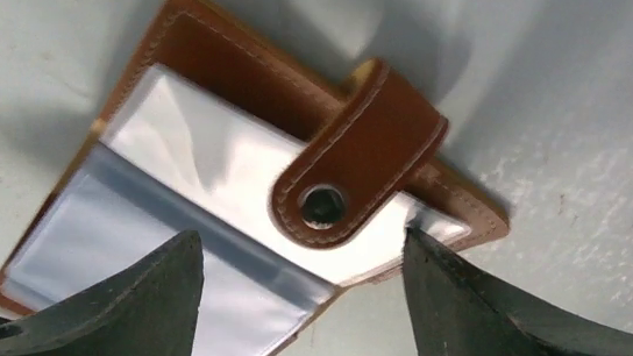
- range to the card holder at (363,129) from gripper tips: 58 mm
